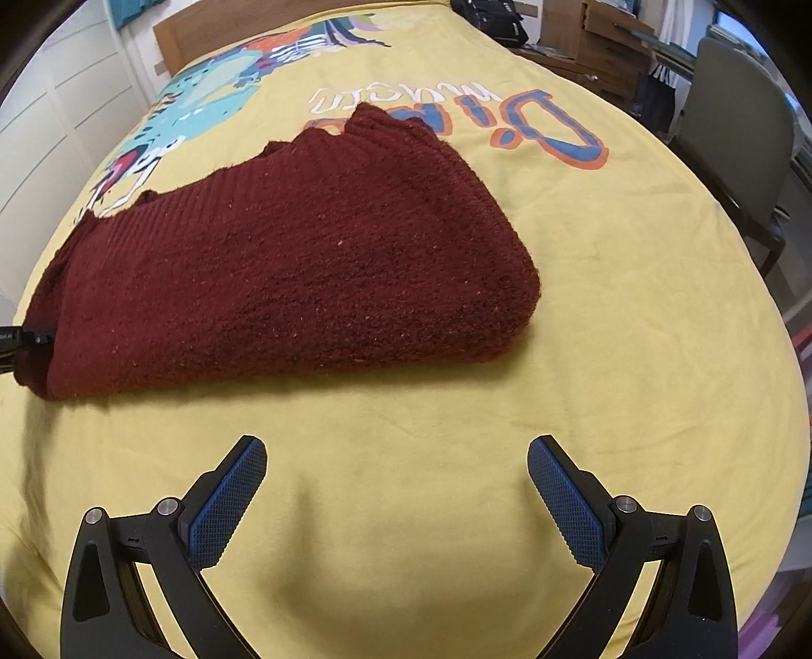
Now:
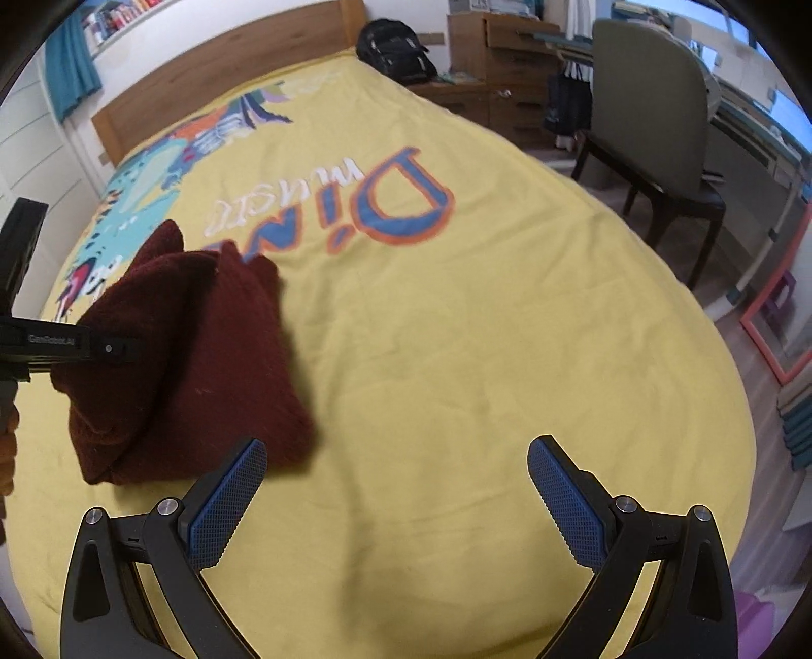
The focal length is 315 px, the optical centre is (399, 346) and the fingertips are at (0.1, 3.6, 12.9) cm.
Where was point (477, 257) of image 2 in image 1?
[642, 200]
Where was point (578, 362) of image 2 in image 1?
[727, 322]
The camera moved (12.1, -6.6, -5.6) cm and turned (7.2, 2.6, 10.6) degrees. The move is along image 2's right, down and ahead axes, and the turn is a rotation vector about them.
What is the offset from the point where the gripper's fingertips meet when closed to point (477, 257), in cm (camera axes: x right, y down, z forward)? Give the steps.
Same point in image 1: (642, 200)
Lens distortion: too large to triangulate
Estimated depth ≈ 29.4 cm
Right of the camera ≈ 7.6 cm
Down from the camera ≈ -8.7 cm
From the fingertips = (right, down, depth) - fingertips = (7.6, -8.7, 29.4) - (0.1, 3.6, 12.9) = (7.5, -12.3, 16.5) cm
Between the fingers? no
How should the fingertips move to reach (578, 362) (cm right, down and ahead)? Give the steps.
Same point in image 1: (727, 322)
Lens distortion: too large to triangulate
Estimated depth ≈ 22.5 cm
Right of the camera ≈ 14.5 cm
Down from the camera ≈ 1.3 cm
From the fingertips = (right, down, depth) - fingertips = (14.5, 1.3, 22.5) - (0.1, 3.6, 12.9) = (14.4, -2.3, 9.6) cm
Between the fingers? no
